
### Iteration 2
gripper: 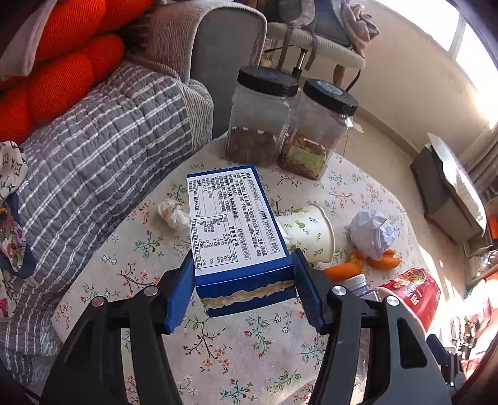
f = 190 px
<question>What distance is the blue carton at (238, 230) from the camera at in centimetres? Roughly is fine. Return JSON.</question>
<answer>{"answer_cm": 12}</answer>
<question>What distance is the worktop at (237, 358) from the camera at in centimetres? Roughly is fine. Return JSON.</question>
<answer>{"answer_cm": 17}</answer>
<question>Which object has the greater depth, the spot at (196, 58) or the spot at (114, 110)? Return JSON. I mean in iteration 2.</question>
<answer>{"answer": "spot at (196, 58)"}</answer>

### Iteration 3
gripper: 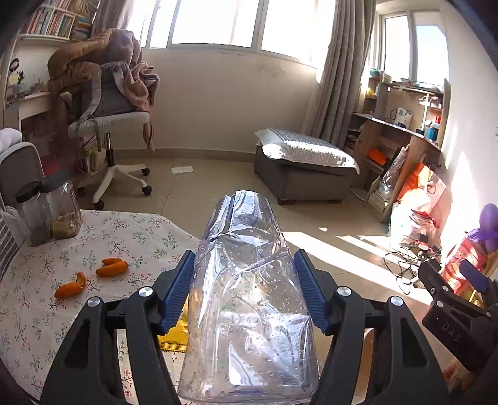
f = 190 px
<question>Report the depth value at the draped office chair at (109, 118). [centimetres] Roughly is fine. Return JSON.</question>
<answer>{"answer_cm": 69}</answer>
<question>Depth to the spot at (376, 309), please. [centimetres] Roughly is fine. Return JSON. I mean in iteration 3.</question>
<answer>{"answer_cm": 6}</answer>

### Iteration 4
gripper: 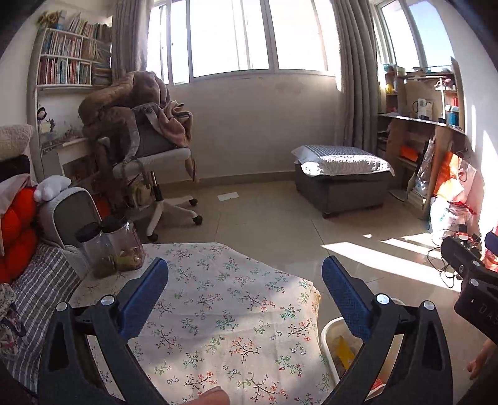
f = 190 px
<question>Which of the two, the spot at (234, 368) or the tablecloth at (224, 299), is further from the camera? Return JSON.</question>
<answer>{"answer": "tablecloth at (224, 299)"}</answer>
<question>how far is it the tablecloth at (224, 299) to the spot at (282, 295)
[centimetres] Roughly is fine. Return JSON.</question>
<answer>{"answer_cm": 13}</answer>
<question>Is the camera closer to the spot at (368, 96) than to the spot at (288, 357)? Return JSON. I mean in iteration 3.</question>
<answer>{"answer": false}</answer>
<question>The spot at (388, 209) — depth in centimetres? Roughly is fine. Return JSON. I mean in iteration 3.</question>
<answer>{"answer_cm": 110}</answer>
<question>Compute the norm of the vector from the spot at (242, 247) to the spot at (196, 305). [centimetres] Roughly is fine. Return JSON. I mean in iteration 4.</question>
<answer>{"answer_cm": 62}</answer>
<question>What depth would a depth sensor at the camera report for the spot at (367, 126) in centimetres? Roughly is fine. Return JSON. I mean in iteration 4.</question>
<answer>{"answer_cm": 135}</answer>
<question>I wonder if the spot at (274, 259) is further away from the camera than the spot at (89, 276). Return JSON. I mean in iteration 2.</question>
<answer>{"answer": false}</answer>
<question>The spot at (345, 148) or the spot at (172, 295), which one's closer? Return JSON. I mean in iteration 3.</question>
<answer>{"answer": "spot at (172, 295)"}</answer>
